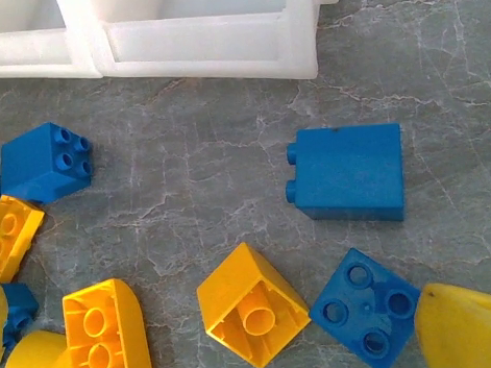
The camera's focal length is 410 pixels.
<question>Would the gripper's fingertips need to travel 10 cm or less in a straight line to reach the upturned yellow brick near <251, 304>?</question>
<answer>yes</answer>
<question>Pretend the robot grabs the upturned yellow brick near <251, 304> and brings it to the blue brick near <363, 305>. Does the gripper carry it left or right in the frame?</question>
<answer>right</answer>
<question>Would a 9.2 cm advance of the gripper push its fingertips past the spot where they're even with the blue brick near <363, 305>?</question>
<answer>yes</answer>
